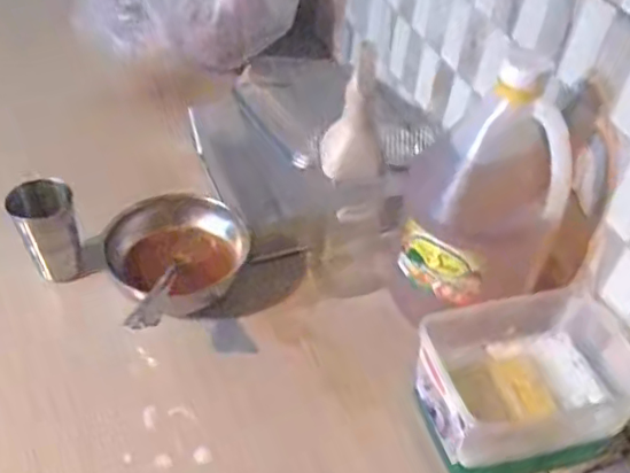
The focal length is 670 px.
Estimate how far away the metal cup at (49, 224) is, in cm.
71.7
